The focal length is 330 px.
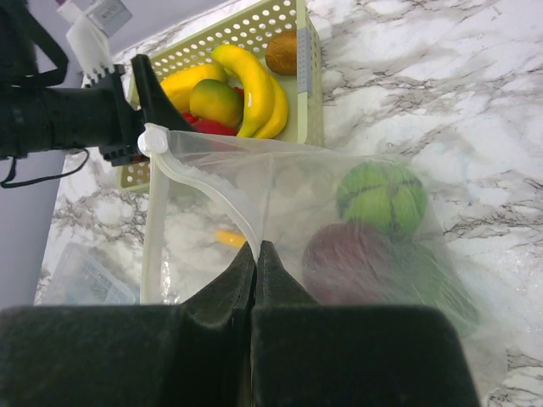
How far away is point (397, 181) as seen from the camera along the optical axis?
33.9cm

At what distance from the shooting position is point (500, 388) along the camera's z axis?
27.4cm

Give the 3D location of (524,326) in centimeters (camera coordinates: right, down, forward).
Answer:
(21.0, 10.2, 27.5)

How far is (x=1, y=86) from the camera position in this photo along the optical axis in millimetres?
252

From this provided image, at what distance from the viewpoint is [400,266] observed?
1.045ft

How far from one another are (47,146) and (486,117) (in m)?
0.407

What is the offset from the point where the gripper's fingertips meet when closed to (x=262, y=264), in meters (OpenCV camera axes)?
(0.002, 0.000, -0.038)

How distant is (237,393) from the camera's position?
6.8 cm

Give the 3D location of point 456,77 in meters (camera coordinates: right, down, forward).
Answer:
(0.193, -0.135, 0.347)

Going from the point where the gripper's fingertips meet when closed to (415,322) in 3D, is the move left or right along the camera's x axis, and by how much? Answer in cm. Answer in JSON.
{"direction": "right", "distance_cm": 2.0}

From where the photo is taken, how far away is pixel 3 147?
25.8cm

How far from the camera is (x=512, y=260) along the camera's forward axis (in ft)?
0.948

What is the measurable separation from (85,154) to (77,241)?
183mm

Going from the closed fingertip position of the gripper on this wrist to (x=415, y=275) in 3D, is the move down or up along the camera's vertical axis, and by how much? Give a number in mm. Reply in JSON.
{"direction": "down", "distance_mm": 47}

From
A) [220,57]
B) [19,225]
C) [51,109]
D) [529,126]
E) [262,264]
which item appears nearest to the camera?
[262,264]

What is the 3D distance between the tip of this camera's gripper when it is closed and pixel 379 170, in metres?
0.232

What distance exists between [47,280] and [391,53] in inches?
28.48

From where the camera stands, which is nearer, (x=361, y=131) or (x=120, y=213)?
(x=361, y=131)

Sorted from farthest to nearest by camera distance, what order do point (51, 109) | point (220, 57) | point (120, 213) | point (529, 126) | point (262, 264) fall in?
point (120, 213) > point (220, 57) > point (529, 126) > point (51, 109) > point (262, 264)

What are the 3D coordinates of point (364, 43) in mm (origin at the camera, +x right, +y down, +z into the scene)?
(113, -202, 413)

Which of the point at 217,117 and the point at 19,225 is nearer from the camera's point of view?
the point at 217,117

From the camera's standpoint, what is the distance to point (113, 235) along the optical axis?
57.8 centimetres

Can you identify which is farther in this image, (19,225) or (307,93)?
(19,225)

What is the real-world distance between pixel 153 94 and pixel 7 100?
11.9 cm

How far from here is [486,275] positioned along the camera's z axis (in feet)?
0.971

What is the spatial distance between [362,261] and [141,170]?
34.1 centimetres

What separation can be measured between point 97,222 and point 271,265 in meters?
0.594
